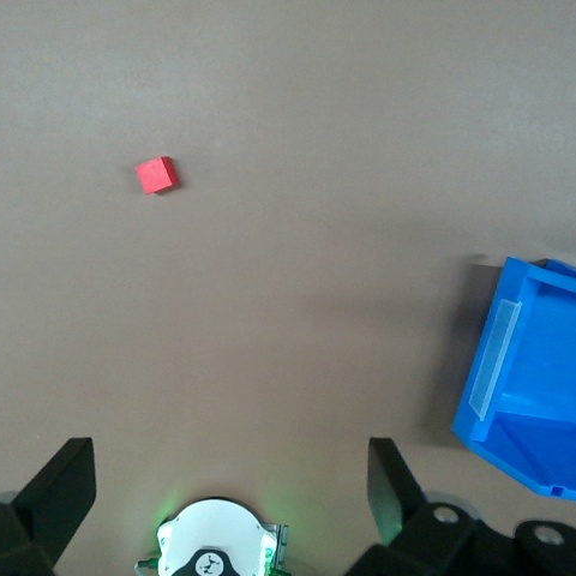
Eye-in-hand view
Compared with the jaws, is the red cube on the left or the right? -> left
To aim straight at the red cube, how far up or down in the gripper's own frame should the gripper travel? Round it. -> 17 centimeters up
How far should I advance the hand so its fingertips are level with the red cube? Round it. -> 40 centimeters
